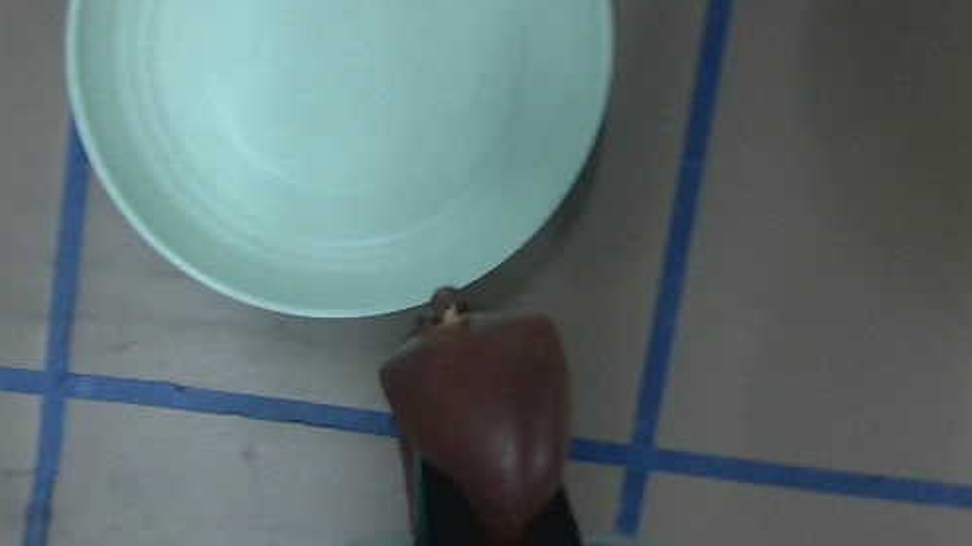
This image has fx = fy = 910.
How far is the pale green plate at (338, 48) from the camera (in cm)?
33.3
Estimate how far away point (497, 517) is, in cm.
12.9
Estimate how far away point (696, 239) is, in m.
0.366
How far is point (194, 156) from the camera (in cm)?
35.7
